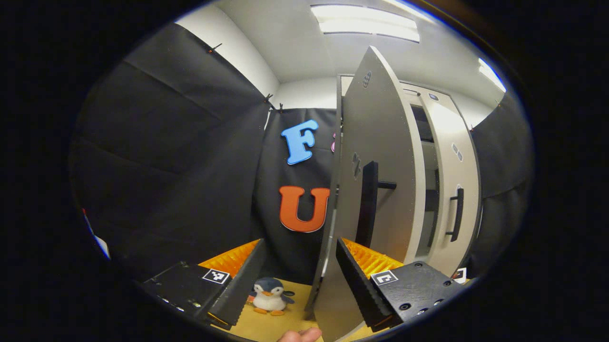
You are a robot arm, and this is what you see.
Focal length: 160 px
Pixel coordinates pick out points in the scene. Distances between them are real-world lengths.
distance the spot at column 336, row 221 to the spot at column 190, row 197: 55 cm
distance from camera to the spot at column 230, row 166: 72 cm
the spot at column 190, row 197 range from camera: 48 cm
